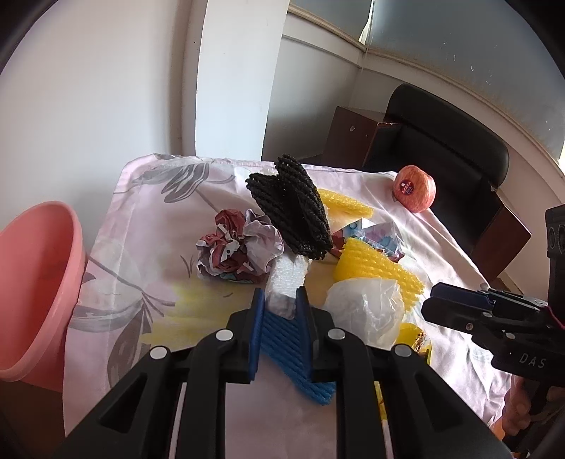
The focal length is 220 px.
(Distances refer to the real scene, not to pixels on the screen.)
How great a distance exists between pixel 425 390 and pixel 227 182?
0.938 feet

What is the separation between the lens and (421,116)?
2.826 ft

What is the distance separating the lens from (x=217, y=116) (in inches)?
20.85

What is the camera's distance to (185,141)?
57.8cm

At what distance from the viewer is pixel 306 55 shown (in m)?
0.81

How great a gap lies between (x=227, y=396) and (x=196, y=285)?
0.10 m

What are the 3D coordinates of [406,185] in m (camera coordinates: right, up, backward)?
(0.205, 0.089, -0.306)

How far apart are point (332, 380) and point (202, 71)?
0.62 meters

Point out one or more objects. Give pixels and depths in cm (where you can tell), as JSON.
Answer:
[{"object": "crumpled printed paper ball", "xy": [240, 247], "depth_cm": 17.6}, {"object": "ribbed blue foam net", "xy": [293, 343]}, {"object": "white foam-net sleeve", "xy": [287, 279]}, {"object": "pink plastic basin", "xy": [35, 282]}, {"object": "black foam net", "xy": [293, 208]}]

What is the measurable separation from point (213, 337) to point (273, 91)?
1085mm

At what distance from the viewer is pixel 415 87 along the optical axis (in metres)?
0.86

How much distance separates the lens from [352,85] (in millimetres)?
1224

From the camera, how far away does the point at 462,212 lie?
2.434 ft

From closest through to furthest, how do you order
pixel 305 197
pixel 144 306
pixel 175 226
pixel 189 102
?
1. pixel 144 306
2. pixel 305 197
3. pixel 175 226
4. pixel 189 102

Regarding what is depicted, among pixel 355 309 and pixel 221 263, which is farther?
pixel 221 263

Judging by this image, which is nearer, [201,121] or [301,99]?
[201,121]

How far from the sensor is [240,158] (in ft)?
2.30

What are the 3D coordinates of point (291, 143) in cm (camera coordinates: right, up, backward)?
(6.0, 57.9, -121.4)
